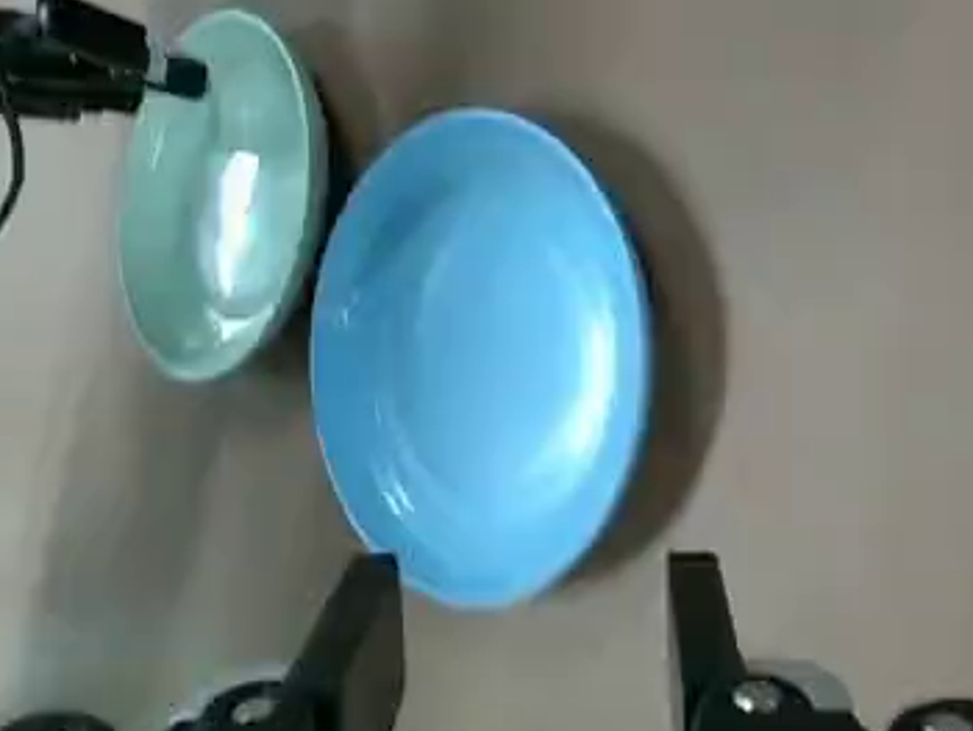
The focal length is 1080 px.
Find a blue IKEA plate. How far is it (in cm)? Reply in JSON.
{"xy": [485, 346], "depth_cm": 45.7}
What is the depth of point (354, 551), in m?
0.508
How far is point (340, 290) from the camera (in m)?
0.498
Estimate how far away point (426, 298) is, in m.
0.481
